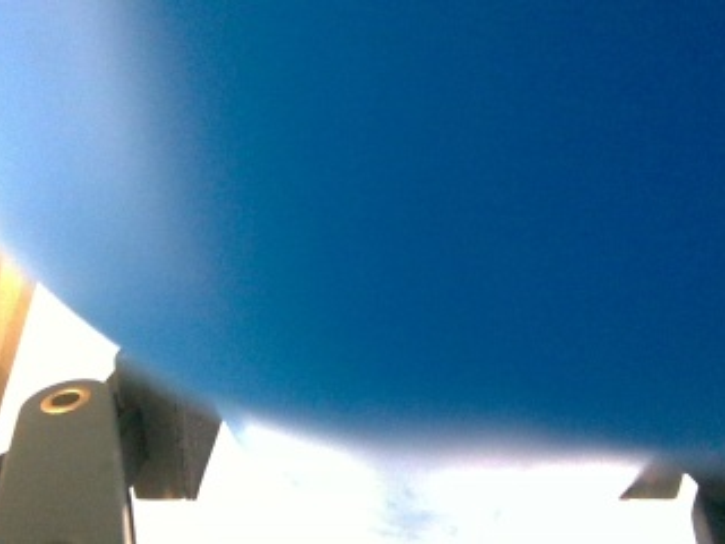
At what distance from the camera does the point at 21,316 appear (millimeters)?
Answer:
335 millimeters
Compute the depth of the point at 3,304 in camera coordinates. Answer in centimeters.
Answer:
32.8 centimeters
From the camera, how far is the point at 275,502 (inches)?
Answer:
6.0 inches
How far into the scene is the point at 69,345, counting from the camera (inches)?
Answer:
7.3 inches
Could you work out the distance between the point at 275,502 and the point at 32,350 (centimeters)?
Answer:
11.3 centimeters
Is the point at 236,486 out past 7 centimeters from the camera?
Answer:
yep
